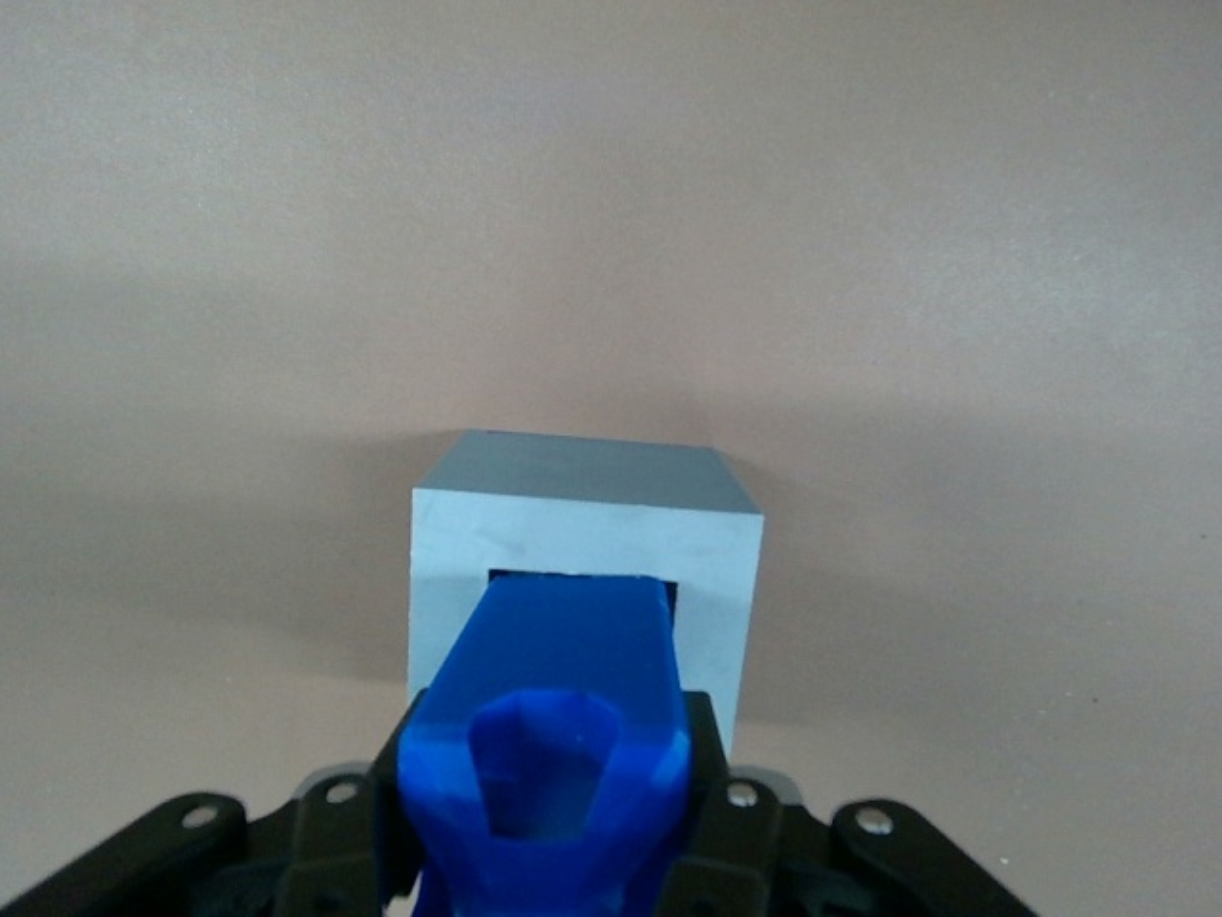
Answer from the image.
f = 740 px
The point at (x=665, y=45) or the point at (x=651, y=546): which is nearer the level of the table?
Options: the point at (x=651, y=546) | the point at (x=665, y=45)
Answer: the point at (x=665, y=45)
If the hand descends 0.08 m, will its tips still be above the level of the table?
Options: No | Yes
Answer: Yes
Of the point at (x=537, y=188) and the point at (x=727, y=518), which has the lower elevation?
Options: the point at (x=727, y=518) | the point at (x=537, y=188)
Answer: the point at (x=537, y=188)
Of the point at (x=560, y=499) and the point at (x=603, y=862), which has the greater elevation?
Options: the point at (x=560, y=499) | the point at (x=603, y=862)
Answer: the point at (x=603, y=862)
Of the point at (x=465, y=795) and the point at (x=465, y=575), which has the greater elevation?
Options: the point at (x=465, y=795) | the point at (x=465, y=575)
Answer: the point at (x=465, y=795)
